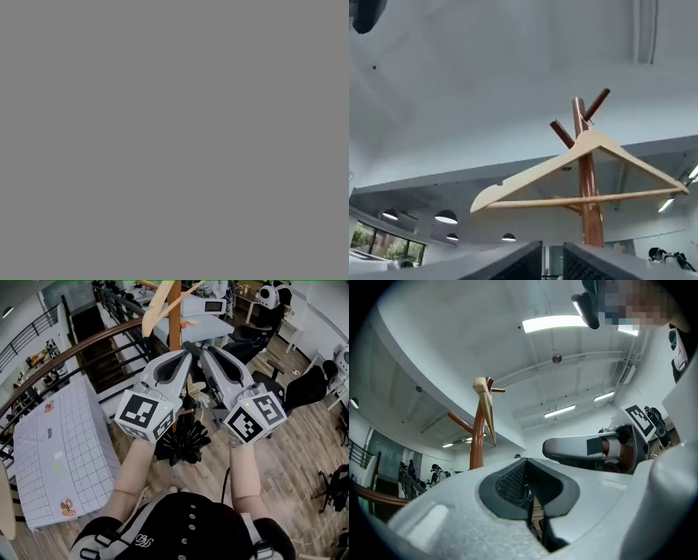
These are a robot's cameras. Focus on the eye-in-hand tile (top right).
Checking: how far is the pole @ (589,220) from my camera right now?
A: 0.22 m B: 0.05 m C: 0.09 m D: 0.14 m
A
Estimate how far from the lens pixel (590,189) is.
A: 0.82 m B: 0.26 m C: 0.14 m D: 0.46 m
B
What's the range from the camera to pixel (478,243)?
A: 8.02 m B: 2.67 m C: 5.56 m D: 3.85 m
C
Pixel (614,134) is how far from the camera?
A: 0.65 m B: 2.30 m C: 1.23 m
C
Give me the depth of pixel (470,140).
A: 3.58 m B: 1.85 m
B
which of pixel (448,233) and pixel (569,66) does the camera see from farther away
A: pixel (448,233) B: pixel (569,66)
A
Tell me the distance from the viewpoint to pixel (636,246).
A: 4.02 m B: 8.42 m C: 1.92 m
A
From pixel (614,134), how far is pixel (470,140)?
A: 1.02 m B: 1.45 m
B
